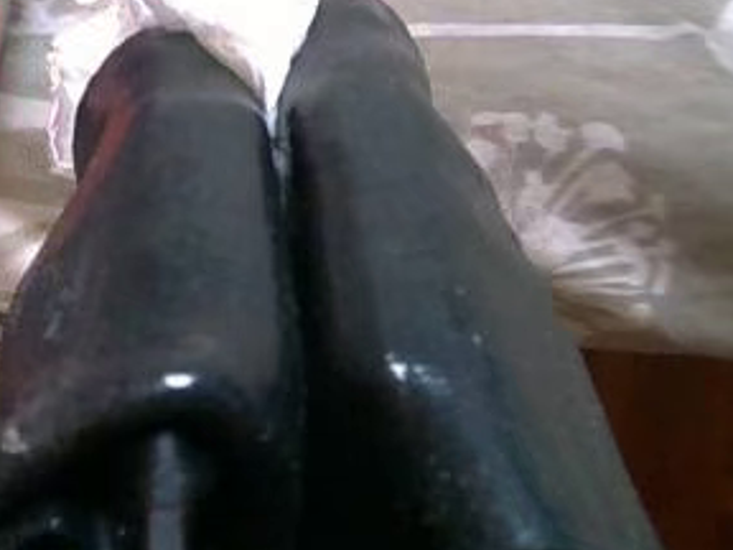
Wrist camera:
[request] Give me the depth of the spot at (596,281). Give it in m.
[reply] 0.28 m.
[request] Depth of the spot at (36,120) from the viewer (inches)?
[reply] 9 in.
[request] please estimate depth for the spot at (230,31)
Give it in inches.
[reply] 3 in.
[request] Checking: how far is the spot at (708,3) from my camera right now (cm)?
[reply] 25 cm.
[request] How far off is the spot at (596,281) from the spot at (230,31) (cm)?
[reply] 21 cm.
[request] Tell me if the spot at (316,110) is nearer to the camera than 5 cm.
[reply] No.
